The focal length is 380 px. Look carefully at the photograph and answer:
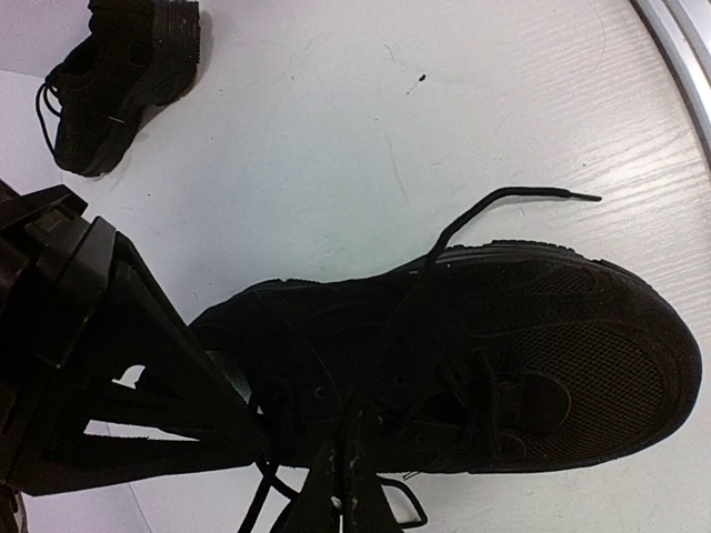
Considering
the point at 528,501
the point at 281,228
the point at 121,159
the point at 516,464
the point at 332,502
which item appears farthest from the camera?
the point at 121,159

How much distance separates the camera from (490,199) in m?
0.188

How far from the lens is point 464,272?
0.506 feet

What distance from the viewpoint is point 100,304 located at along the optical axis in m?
0.063

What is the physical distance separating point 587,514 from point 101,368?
10.08 inches

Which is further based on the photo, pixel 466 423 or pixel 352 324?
pixel 352 324

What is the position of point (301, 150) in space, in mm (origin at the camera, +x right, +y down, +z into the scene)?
(-30, -73, 246)

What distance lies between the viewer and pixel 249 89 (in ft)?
0.880

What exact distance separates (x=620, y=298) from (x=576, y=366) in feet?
0.109

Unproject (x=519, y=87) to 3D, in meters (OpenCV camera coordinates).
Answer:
(0.093, -0.092, 0.174)

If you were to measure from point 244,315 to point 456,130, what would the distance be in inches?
5.77

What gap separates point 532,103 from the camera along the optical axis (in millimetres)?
172

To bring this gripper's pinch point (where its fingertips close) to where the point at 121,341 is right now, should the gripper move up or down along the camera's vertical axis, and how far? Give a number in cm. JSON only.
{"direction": "up", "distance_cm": 3.5}

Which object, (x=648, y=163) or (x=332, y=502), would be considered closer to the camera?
(x=332, y=502)

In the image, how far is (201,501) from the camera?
35.0 cm

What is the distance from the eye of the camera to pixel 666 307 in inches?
4.44

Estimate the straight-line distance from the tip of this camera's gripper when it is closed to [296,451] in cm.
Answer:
5.5

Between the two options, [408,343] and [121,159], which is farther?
[121,159]

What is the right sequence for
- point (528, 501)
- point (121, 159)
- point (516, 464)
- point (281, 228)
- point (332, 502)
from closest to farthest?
point (332, 502) → point (516, 464) → point (528, 501) → point (281, 228) → point (121, 159)

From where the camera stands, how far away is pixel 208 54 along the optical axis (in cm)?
29.3

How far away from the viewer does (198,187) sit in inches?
11.92

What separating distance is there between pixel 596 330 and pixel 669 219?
8.6cm

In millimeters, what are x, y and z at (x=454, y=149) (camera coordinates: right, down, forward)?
(60, -60, 196)

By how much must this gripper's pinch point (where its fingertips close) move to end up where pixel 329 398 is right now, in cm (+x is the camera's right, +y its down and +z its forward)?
(-0.6, 0.0, 4.0)

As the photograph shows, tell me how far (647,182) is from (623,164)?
0.050ft

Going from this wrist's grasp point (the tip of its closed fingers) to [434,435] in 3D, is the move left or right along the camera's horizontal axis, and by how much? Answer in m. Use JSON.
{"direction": "right", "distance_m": 0.033}
